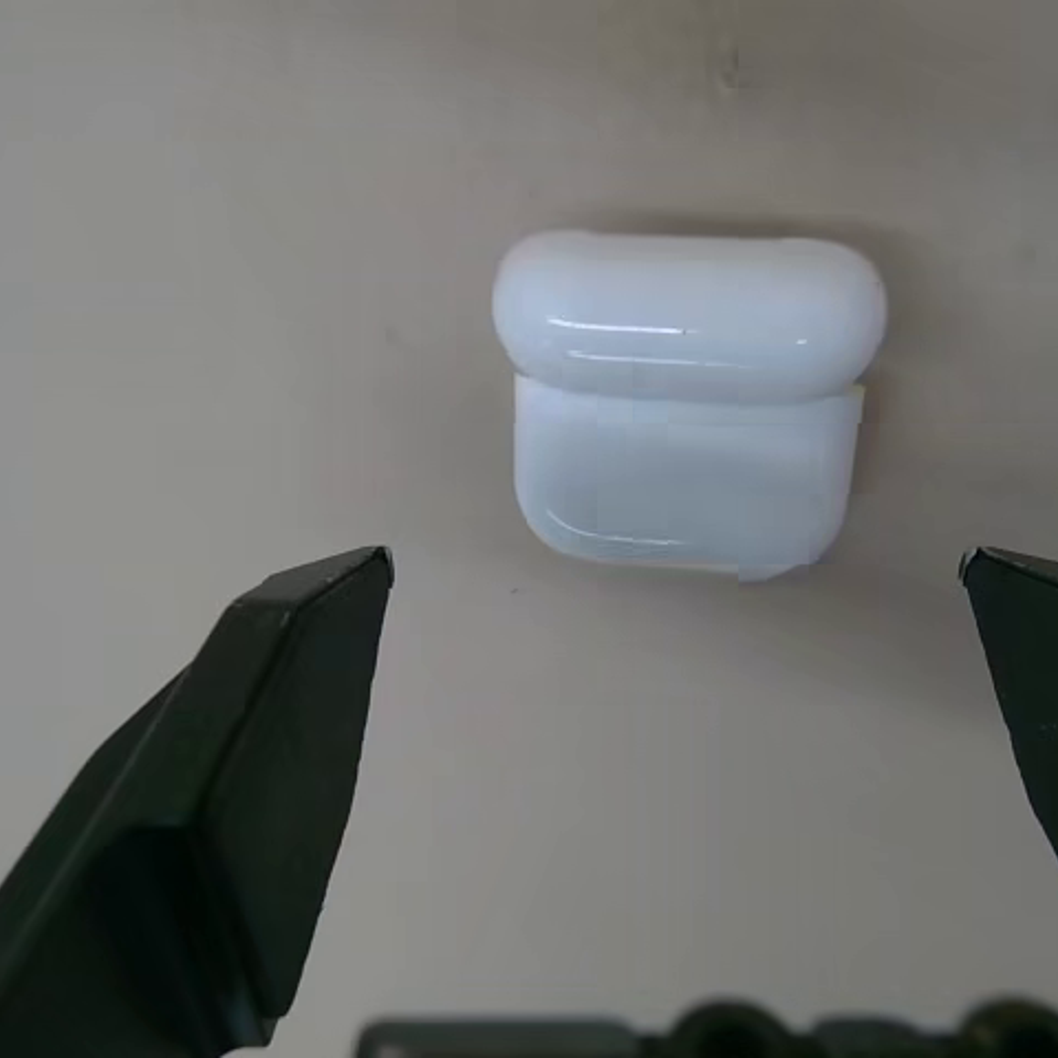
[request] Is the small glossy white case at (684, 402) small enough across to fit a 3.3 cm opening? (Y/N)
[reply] N
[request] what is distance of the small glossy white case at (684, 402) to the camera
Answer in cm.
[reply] 11.1 cm
